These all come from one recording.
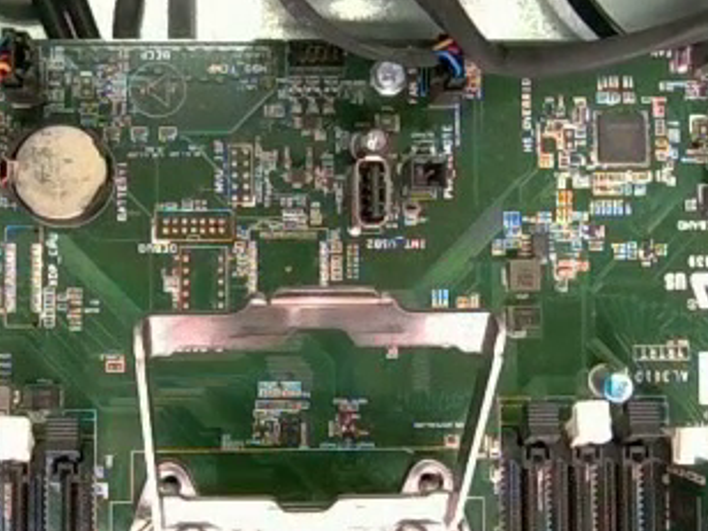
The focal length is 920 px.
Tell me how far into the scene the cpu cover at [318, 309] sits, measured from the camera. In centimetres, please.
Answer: Its depth is about 14.4 centimetres.
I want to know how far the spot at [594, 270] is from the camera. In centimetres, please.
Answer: About 20.6 centimetres from the camera.
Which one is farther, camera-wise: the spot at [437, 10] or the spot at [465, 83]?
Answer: The spot at [465, 83] is further away.
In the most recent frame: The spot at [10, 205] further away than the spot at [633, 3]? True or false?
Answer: false
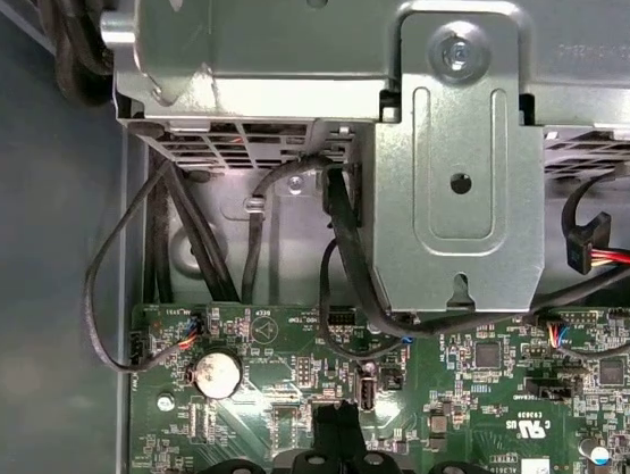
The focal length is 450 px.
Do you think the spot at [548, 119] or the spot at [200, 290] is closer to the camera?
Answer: The spot at [548, 119] is nearer the lens.
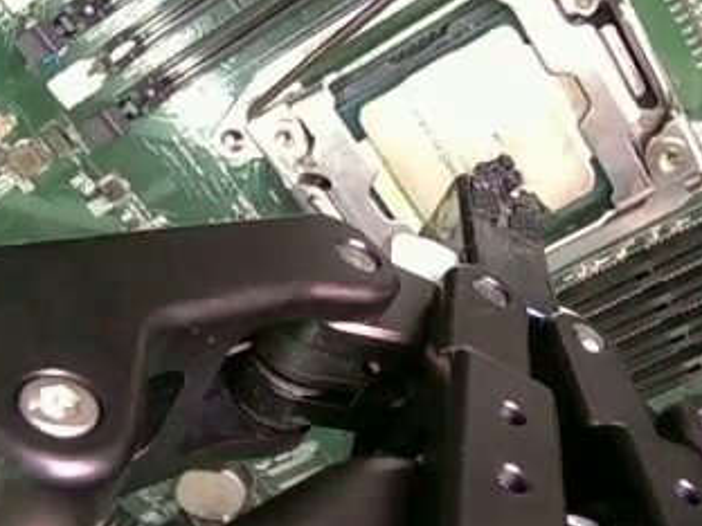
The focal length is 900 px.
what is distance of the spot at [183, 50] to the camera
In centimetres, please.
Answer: Roughly 19.4 centimetres.
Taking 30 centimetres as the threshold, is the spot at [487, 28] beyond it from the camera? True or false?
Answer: false
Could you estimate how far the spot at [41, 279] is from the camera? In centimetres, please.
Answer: The spot at [41, 279] sits about 8.6 centimetres away.
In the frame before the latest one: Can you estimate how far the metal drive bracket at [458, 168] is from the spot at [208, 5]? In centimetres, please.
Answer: They're about 8.3 centimetres apart.
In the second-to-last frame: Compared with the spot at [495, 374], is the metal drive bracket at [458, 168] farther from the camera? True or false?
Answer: false
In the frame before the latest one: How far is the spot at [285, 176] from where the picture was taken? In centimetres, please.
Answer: Roughly 21.5 centimetres.
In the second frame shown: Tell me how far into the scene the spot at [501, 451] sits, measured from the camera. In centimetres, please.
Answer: I'd estimate 20.9 centimetres.
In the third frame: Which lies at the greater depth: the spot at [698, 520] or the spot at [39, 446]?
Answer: The spot at [698, 520] is further.
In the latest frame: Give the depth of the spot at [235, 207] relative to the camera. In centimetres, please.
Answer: 21.3 centimetres from the camera.
